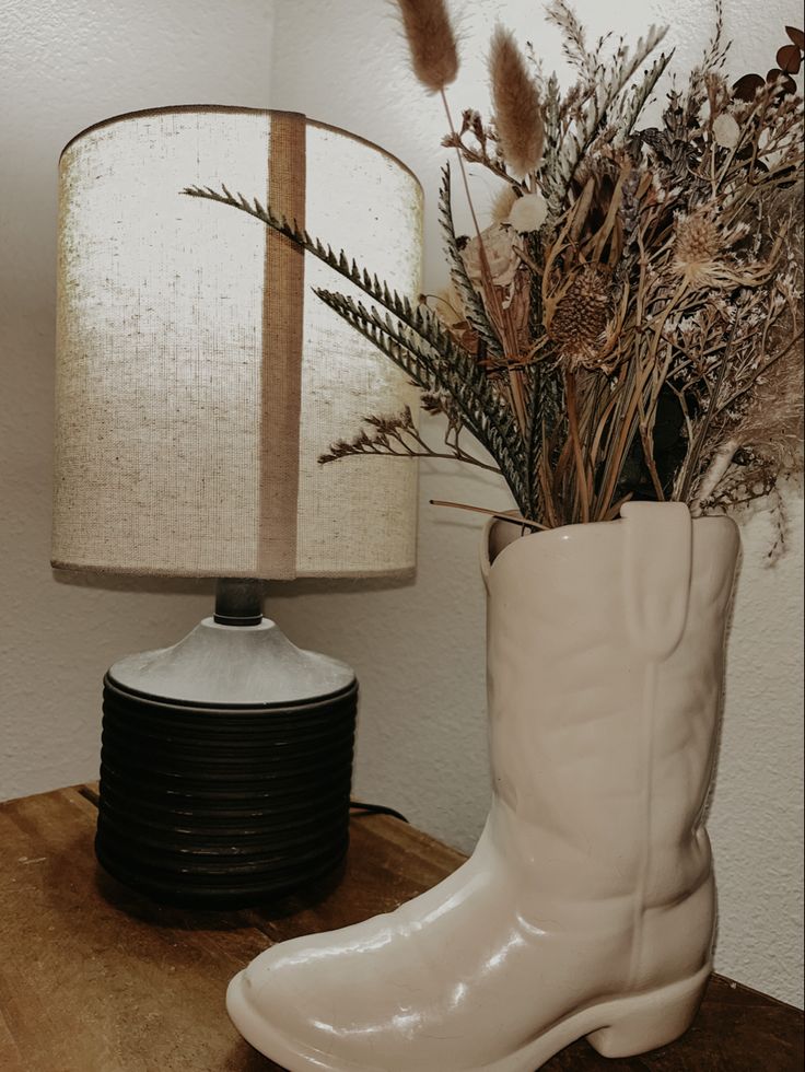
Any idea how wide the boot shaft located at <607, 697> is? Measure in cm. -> 9.2 centimeters
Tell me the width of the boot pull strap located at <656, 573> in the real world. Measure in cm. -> 2.6 centimeters
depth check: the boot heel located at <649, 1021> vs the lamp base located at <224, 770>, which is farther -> the lamp base
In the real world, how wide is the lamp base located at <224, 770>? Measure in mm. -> 135 millimeters
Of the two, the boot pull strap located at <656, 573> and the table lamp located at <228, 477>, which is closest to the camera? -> the boot pull strap
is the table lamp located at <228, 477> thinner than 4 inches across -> no
